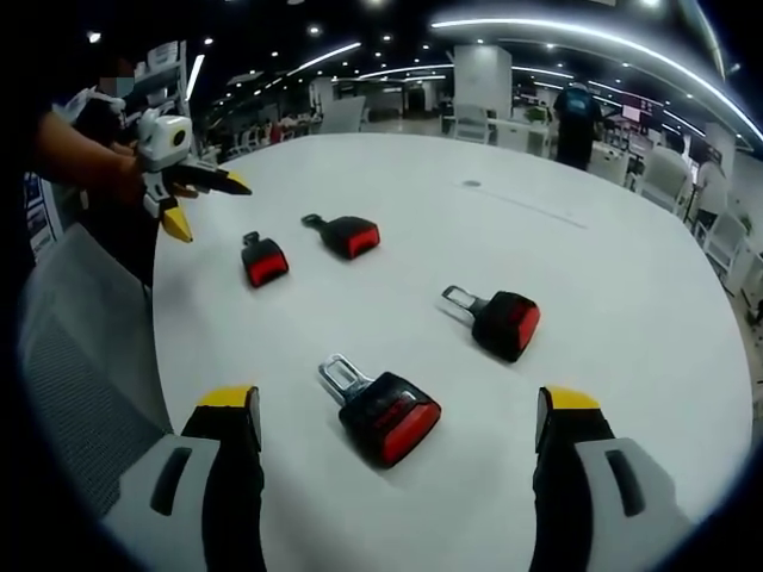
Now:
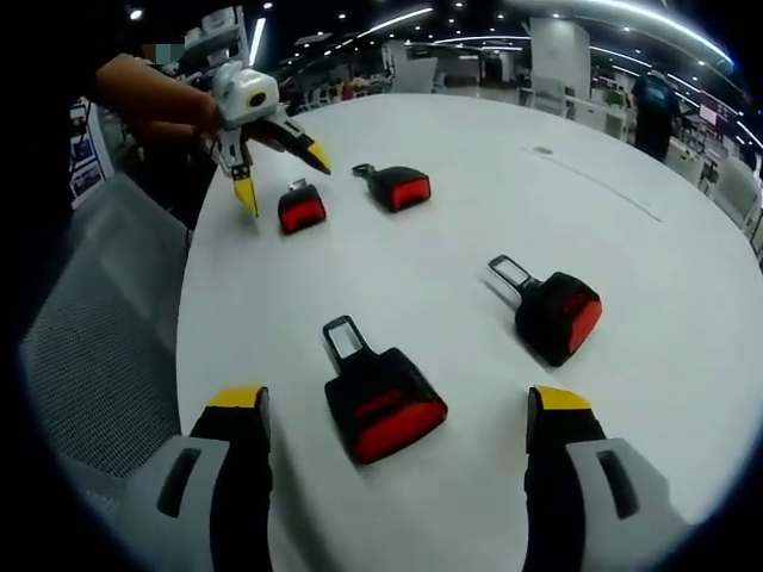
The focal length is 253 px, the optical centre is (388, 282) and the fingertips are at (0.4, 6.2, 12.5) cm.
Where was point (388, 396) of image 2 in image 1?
[395, 407]
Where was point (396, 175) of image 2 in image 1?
[348, 226]
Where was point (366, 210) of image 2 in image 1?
[323, 259]
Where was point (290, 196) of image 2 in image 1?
[250, 252]
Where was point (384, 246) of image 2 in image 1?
[347, 290]
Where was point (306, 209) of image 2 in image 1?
[270, 263]
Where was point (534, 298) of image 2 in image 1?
[484, 314]
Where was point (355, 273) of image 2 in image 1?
[329, 317]
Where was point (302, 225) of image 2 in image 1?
[267, 279]
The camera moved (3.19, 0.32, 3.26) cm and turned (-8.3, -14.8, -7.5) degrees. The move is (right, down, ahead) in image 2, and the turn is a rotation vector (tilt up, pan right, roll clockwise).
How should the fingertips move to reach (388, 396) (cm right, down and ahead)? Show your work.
In image 1: (395, 407)
Lens distortion: small
Without the rotation = (395, 407) rotated by (8.3, 14.8, 7.5) degrees = (446, 371)
Shift in x = 446 - 388 = 58 px
Pixels from centre = 446 - 388 = 58 px
Depth = (focal length · move right - pixels from centre · move ahead) / shift = (253 · 3.19 - 58 · 3.26) / 58 = (807.07 - 189.08) / 58 = 617.99 / 58 = 10.7 cm
Right of the camera ≈ 0.0 cm
Down from the camera ≈ 5.2 cm
Offset = (right, down, depth) - fingertips = (0.0, 5.2, 10.7) - (0.4, 6.2, 12.5) = (-0.4, -1.0, -1.8) cm
Would the fingertips close on that exact spot? yes
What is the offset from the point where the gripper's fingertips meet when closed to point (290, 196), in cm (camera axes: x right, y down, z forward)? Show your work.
In image 1: (250, 252)
Lens distortion: too large to triangulate
Depth by eye ≈ 26.9 cm
Right of the camera ≈ -11.5 cm
Down from the camera ≈ -10.2 cm
Offset = (right, down, depth) - fingertips = (-11.5, -10.2, 26.9) - (0.4, 6.2, 12.5) = (-11.9, -16.4, 14.4) cm
Would the fingertips close on that exact spot? no
